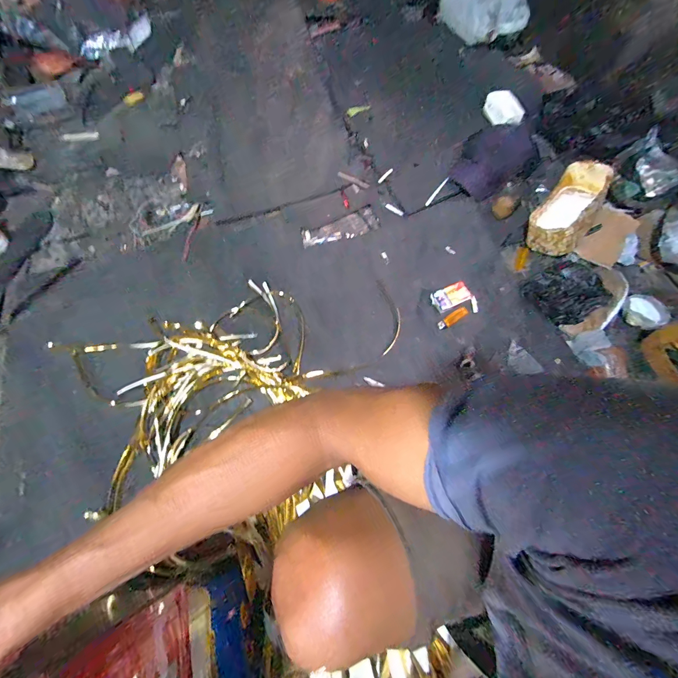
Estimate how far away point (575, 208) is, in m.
0.746
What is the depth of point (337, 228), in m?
0.902
